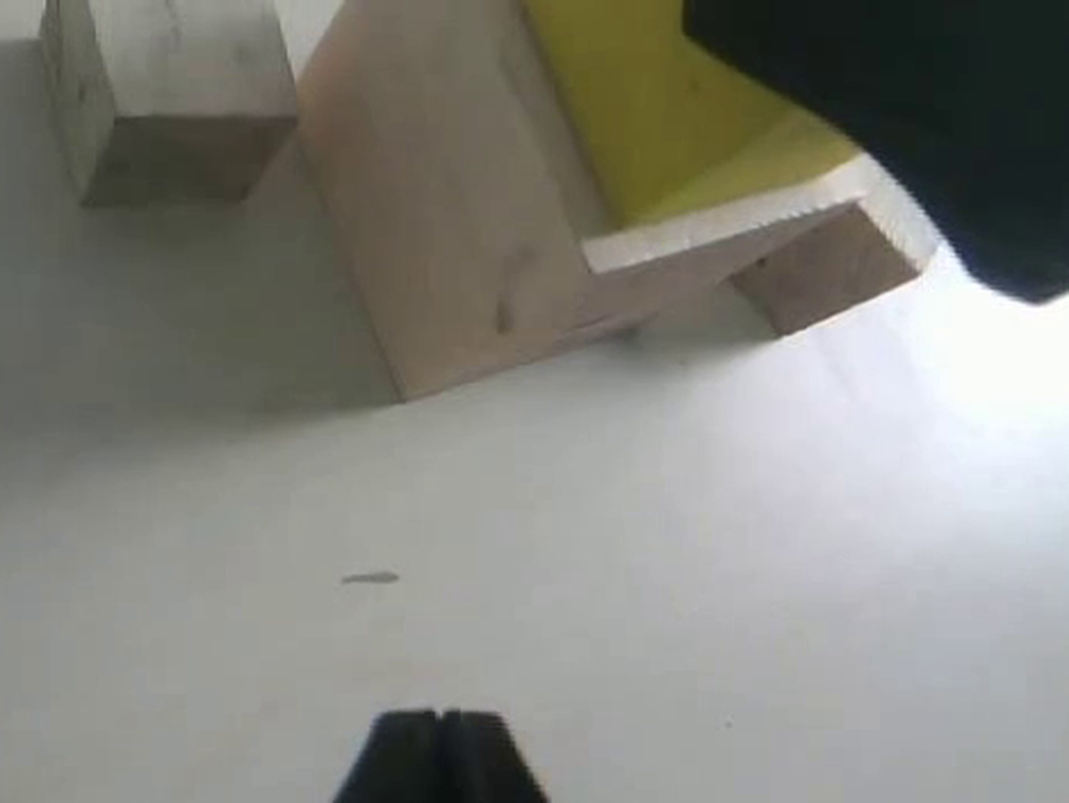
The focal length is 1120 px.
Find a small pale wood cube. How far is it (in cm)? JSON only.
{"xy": [172, 90], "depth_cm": 21.5}
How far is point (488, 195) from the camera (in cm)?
21.5
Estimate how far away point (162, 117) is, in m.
0.214
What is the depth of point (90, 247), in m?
0.241
